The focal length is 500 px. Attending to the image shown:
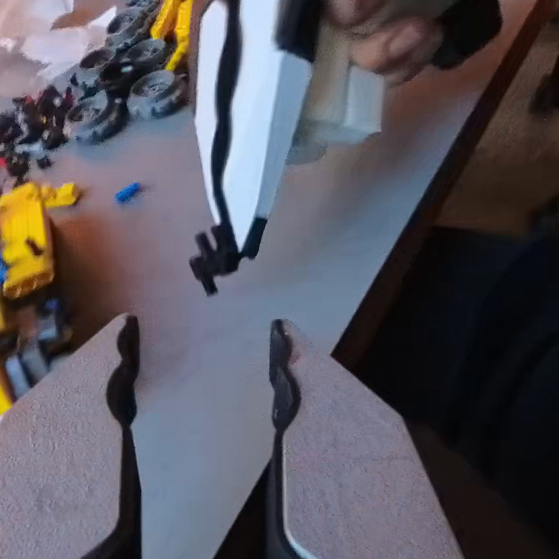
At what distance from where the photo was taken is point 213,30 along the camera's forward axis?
0.216 metres

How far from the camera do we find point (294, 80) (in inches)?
6.94

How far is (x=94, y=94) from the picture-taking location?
1.254 ft

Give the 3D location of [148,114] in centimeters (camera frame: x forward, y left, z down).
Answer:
(33.4, 8.8, -9.9)

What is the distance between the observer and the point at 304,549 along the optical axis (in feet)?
0.215

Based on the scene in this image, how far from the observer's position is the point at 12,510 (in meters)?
0.065

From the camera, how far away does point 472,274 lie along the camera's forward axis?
315 mm

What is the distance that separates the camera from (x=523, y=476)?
0.188 m

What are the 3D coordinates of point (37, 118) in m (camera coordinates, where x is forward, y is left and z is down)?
(0.359, 0.175, -0.109)

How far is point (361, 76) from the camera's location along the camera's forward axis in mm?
202

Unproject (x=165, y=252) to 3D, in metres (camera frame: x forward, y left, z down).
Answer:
(0.253, 0.060, -0.010)

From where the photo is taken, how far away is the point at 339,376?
0.108 metres
